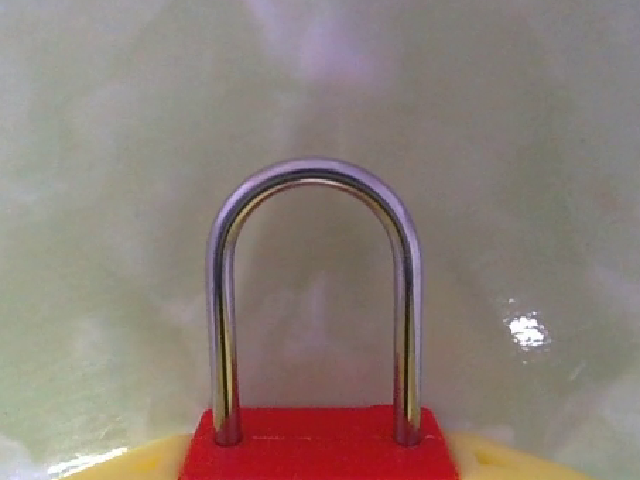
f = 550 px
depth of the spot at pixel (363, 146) Roughly 8.3 cm from the viewpoint.
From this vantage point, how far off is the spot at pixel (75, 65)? About 8.0 cm from the camera.
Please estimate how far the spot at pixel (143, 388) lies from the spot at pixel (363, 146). I'd say 5.4 cm.
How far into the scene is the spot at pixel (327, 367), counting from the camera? Around 9.0 cm.
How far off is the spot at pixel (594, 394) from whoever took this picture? The spot at pixel (594, 394) sits about 9.2 cm away.
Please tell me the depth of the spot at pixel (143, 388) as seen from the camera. Around 9.1 cm.
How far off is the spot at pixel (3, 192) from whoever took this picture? Maybe 8.4 cm.
